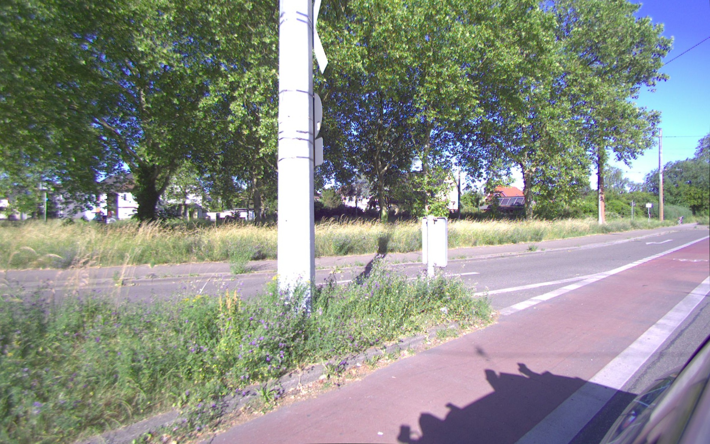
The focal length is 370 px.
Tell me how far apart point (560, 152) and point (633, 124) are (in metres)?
4.24

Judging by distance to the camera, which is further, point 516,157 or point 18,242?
point 516,157

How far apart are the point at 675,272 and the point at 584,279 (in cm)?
302

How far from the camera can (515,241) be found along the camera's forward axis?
60.1 feet

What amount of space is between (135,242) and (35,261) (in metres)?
2.46

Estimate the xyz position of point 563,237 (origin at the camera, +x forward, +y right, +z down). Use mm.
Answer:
(20970, 12181, 1090)

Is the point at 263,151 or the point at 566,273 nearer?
the point at 566,273

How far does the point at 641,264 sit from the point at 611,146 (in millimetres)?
20165

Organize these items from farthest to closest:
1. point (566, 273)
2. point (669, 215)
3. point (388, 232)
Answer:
point (669, 215) > point (388, 232) > point (566, 273)

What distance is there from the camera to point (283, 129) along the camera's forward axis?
4573 millimetres

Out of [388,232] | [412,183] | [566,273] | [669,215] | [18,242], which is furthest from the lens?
[669,215]

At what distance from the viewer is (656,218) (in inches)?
1479

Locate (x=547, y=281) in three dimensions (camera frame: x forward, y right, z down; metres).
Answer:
(8.96, 4.81, 1.48)

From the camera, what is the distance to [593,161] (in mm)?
26528

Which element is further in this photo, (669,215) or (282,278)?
(669,215)

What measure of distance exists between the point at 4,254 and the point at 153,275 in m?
4.78

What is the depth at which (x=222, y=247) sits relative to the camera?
11903 millimetres

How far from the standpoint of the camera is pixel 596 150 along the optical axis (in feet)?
87.1

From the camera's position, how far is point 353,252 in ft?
45.2

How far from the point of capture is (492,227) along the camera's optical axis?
18687 millimetres

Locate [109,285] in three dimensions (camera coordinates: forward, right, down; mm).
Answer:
(8674, -5697, 1549)

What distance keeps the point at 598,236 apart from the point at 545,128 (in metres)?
7.40

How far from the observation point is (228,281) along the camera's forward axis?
30.2 feet
